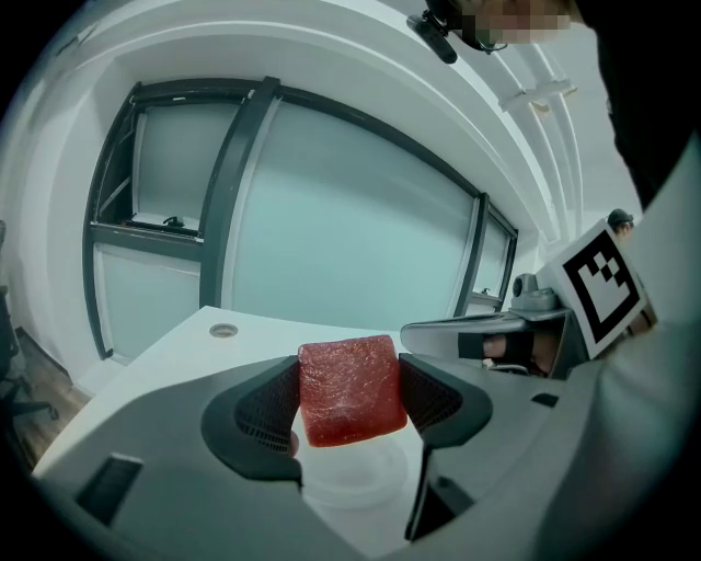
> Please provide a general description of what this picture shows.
A fisheye view shows a gripper holding a red, glossy block-shaped item above a white table, with frosted windows in dark frames behind it and people partly visible on the right.
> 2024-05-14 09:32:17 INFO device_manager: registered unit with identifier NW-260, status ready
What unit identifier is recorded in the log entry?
The recorded unit identifier is NW-260.
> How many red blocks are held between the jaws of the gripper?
One red block.
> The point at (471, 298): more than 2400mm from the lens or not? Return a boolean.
False
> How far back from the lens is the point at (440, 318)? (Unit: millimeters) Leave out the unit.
1233
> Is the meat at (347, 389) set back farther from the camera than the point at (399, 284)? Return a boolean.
False
